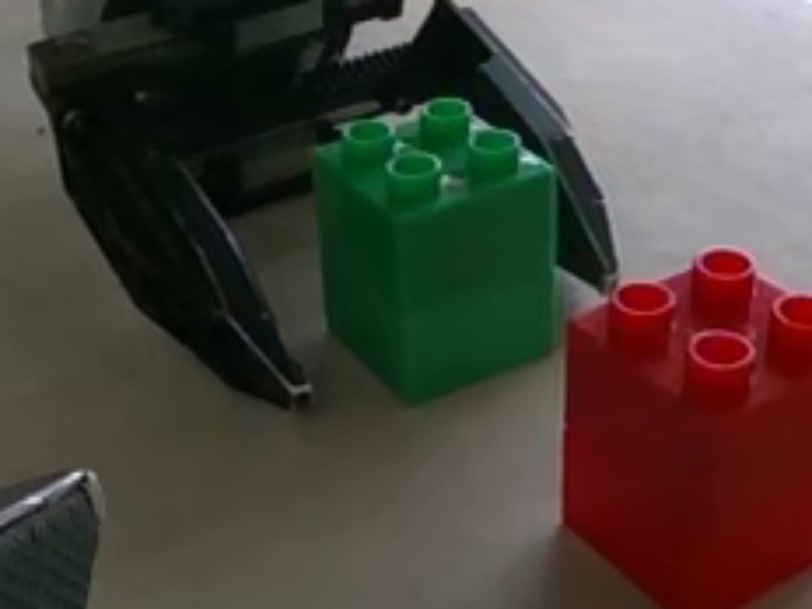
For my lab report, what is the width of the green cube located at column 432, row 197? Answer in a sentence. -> The green cube located at column 432, row 197 is roughly 4.2 centimeters across.
